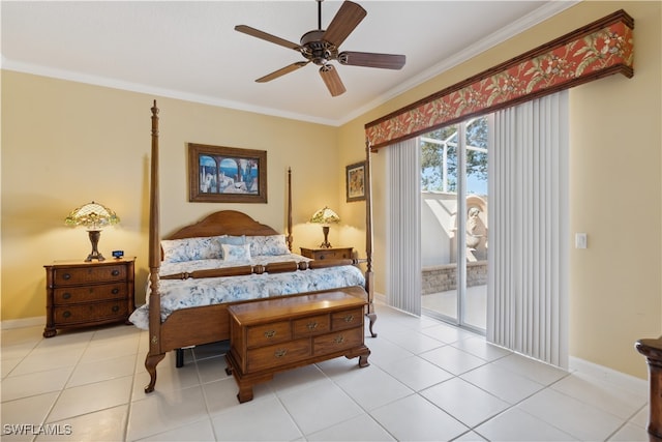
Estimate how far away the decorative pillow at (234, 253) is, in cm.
386.1
